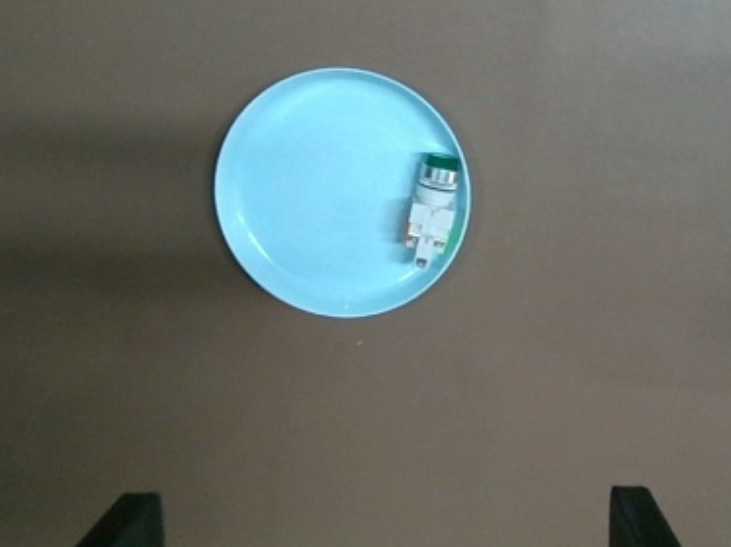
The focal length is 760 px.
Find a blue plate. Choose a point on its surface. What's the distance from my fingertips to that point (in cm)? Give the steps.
Where the fingertips would meet: pixel (391, 506), depth ≈ 16.4 cm
Blue plate: pixel (321, 155), depth ≈ 55.6 cm
Ahead = object depth − fingertip depth = 55.6 − 16.4 = 39.2 cm
Right of the fingertips ≈ -7.5 cm
Down from the fingertips ≈ -11.0 cm
Distance = √(ahead² + right² + down²) = √(39.2² + (-7.5)² + (-11.0)²) = 41.4 cm
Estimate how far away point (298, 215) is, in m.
0.57
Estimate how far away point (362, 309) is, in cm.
56.8
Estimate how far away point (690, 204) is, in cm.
56.4
